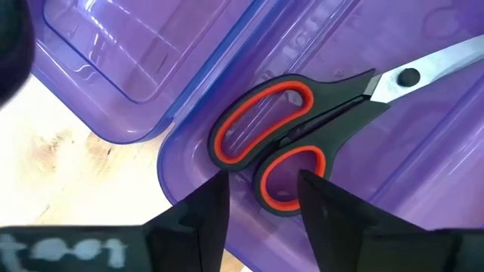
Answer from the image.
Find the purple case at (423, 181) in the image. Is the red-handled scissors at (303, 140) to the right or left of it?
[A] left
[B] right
[A] left
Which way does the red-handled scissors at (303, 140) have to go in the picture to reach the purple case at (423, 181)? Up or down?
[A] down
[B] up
[A] down
